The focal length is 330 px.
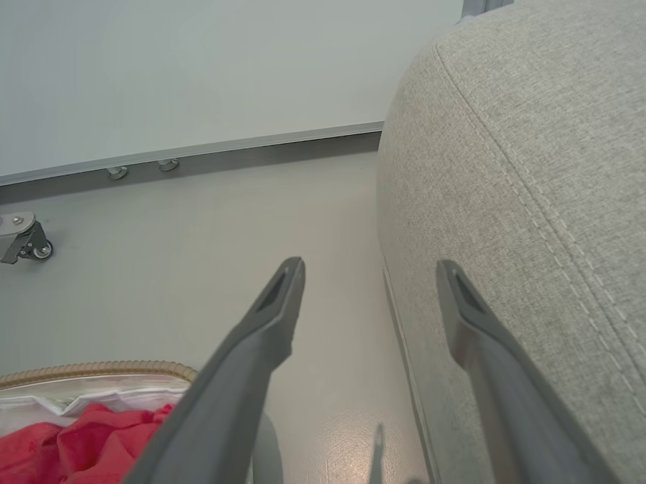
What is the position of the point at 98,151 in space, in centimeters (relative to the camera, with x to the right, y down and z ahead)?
(-39.2, -15.9, 60.9)

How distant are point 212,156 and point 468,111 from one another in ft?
2.069

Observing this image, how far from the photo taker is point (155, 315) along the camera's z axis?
0.507 m

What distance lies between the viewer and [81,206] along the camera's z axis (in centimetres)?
67.5

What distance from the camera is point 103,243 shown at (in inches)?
23.94

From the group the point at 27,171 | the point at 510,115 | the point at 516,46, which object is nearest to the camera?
the point at 510,115

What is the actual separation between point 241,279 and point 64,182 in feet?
1.638

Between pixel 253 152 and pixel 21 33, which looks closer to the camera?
pixel 21 33

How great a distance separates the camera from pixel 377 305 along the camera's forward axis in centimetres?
46.1

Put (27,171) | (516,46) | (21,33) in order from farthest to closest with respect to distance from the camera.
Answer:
(27,171)
(21,33)
(516,46)

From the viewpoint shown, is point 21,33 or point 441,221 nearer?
point 441,221

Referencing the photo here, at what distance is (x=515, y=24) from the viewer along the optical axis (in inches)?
7.72

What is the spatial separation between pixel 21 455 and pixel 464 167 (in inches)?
15.66

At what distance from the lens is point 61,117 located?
551 mm

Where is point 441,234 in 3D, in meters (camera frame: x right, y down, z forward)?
(0.066, -0.004, 0.177)

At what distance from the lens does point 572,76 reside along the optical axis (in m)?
0.150

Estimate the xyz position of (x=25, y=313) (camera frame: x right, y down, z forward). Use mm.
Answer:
(-463, 112, 542)

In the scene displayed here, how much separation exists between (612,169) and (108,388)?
0.420 meters

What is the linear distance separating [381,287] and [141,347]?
34.6 centimetres

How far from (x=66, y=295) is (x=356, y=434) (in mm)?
498

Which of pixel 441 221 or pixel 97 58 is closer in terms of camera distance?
pixel 441 221

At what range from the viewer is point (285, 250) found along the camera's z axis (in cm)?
54.1

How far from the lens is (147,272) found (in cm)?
55.6
